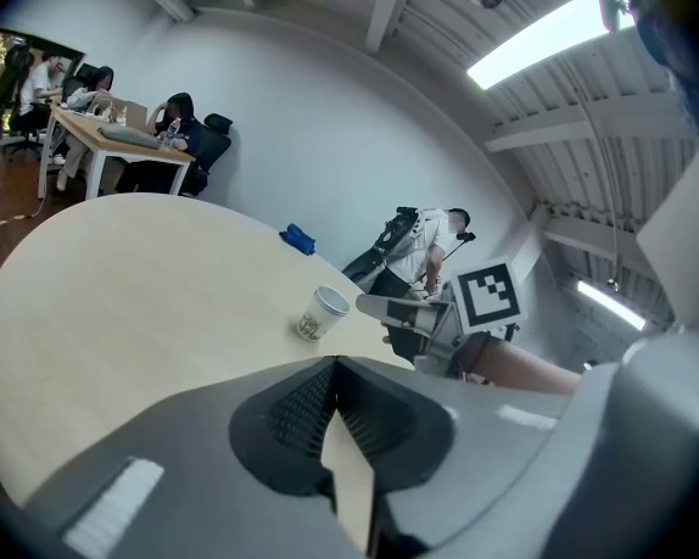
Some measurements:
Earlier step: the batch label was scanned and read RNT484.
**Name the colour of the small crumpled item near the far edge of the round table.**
The small crumpled item is blue.

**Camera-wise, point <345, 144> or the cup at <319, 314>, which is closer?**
The cup at <319, 314>.

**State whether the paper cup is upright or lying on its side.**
The paper cup is standing upright.

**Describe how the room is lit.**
The room is brightly lit by long light fixtures on the ceiling.

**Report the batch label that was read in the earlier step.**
RNT484

